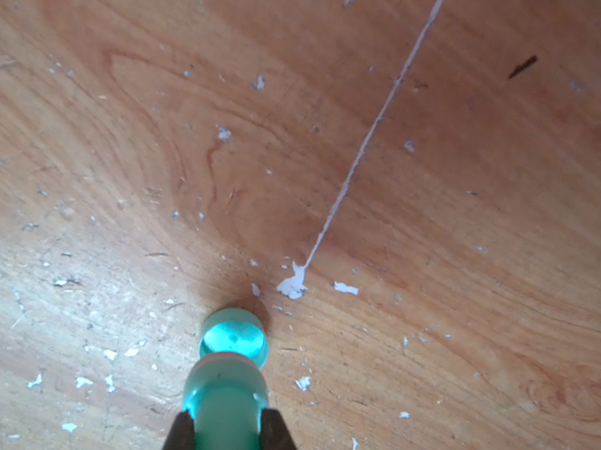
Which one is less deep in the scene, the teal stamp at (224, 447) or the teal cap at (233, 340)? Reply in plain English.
The teal stamp.
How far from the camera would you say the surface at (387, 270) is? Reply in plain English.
That's 145 millimetres.
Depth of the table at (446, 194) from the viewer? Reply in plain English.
141 millimetres.
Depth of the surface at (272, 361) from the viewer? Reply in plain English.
It's 145 millimetres away.
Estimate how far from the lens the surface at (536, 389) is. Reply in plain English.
Looks like 182 millimetres.
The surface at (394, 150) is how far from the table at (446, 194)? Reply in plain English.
My estimate is 26 millimetres.
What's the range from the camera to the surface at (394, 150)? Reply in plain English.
Somewhere near 131 millimetres.
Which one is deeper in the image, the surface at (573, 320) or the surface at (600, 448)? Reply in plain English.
The surface at (600, 448) is further away.
